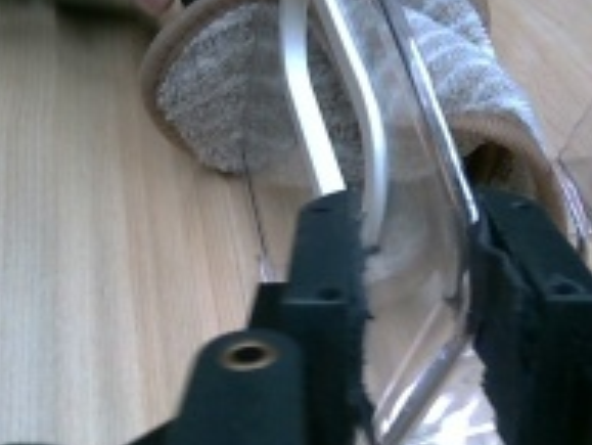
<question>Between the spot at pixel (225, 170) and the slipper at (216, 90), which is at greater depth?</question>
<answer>The spot at pixel (225, 170) is more distant.</answer>
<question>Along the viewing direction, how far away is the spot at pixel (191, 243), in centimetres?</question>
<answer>It's 26 centimetres away.</answer>
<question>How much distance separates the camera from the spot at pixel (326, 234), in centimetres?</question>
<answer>It's about 9 centimetres away.</answer>
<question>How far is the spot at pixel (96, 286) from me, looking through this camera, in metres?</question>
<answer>Estimated at 0.24 metres.</answer>
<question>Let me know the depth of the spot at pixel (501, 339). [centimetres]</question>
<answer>Close to 8 centimetres.</answer>
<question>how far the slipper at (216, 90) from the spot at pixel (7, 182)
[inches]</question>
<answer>It comes to 4 inches.</answer>
